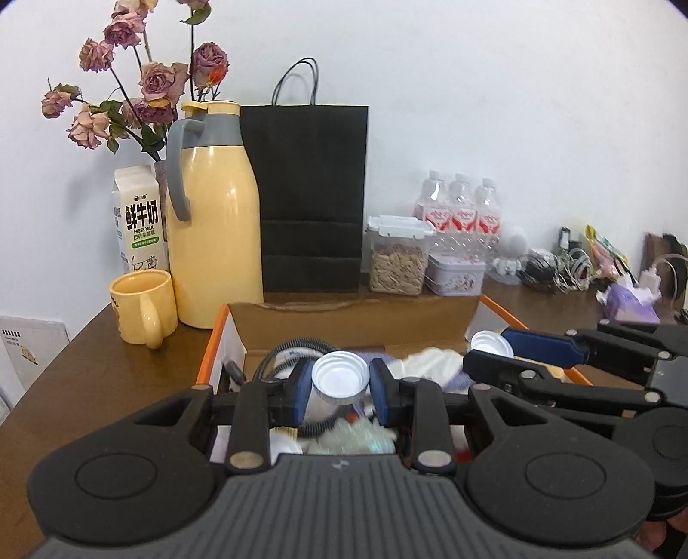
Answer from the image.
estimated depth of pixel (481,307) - 40.1 cm.
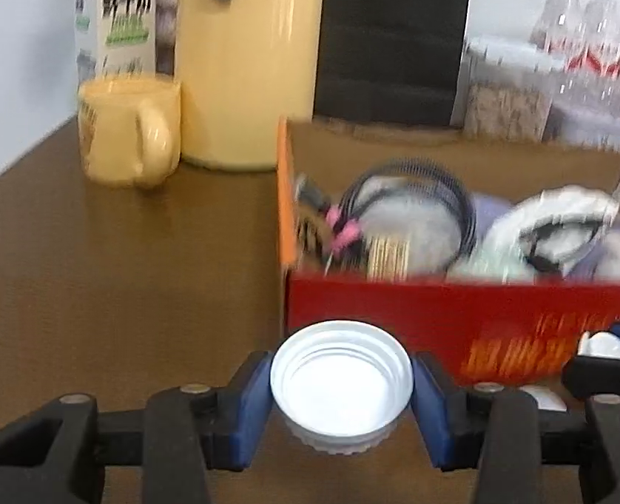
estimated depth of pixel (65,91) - 73.6 cm.
